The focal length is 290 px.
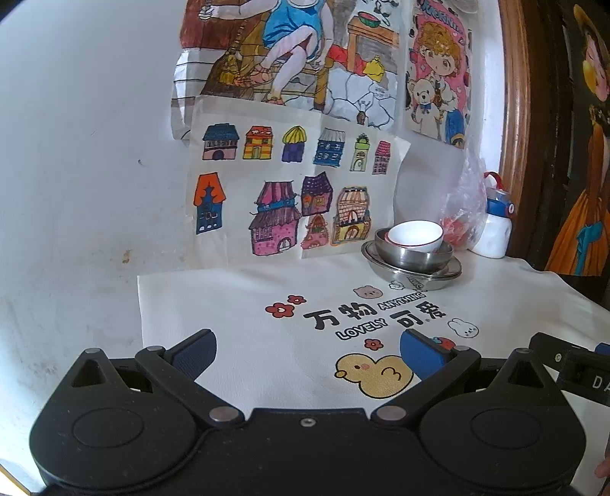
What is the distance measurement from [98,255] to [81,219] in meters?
0.053

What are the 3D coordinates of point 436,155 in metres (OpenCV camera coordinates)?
(0.277, -0.230, 0.537)

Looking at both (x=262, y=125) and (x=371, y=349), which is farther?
(x=262, y=125)

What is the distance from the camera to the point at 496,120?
0.558 m

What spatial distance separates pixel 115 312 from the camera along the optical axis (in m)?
0.327

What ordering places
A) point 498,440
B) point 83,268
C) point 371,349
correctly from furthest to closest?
point 83,268 → point 371,349 → point 498,440

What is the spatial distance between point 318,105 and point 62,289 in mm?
444

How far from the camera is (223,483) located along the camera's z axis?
3.9 cm

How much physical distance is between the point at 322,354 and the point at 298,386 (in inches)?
1.83

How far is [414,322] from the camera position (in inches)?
11.94

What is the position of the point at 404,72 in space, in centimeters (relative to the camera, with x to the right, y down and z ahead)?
(18.0, -35.2, 41.9)

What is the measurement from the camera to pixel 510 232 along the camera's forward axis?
1.739ft

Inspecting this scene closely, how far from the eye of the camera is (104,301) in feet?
1.030

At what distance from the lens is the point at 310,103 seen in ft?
1.199

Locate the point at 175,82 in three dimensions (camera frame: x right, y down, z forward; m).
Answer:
(-0.158, -0.216, 0.264)

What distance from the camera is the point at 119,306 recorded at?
12.91 inches

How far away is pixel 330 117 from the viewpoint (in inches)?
15.22

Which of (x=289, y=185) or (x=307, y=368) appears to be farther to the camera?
(x=289, y=185)

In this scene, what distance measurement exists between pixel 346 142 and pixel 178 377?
424 mm

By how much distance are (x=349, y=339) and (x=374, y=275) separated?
0.170 meters

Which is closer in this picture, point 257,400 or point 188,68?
point 257,400

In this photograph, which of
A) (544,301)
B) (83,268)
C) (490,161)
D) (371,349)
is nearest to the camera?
(371,349)

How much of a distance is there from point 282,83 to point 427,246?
0.986 feet
